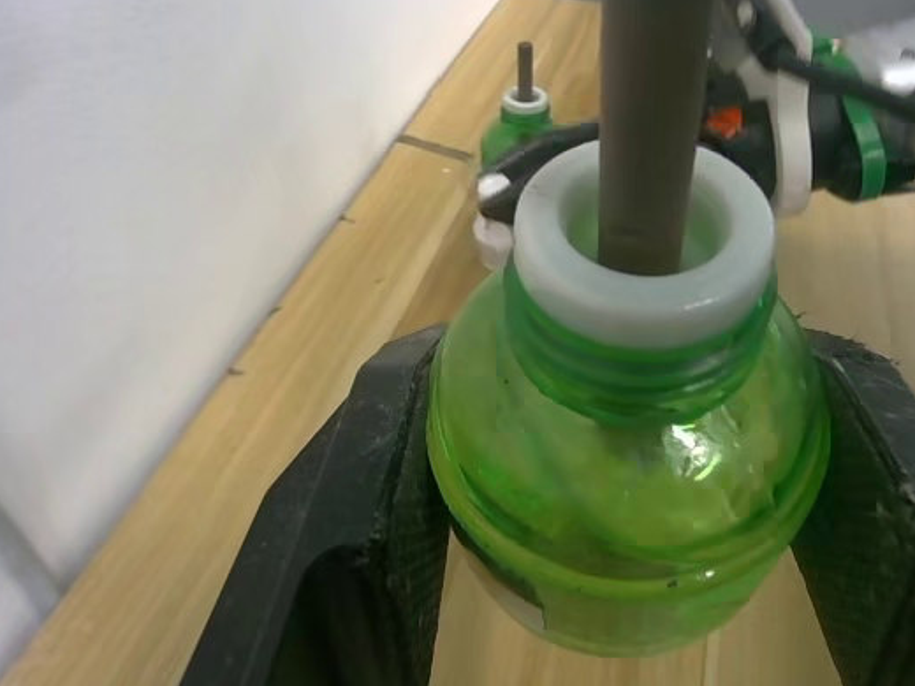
Is the green bottle near <629, 428> small enough across to fit a 25 mm opening?
Answer: nope
What distance is the green bottle near <629, 428> from the camera at?
Answer: Estimated at 62 mm.
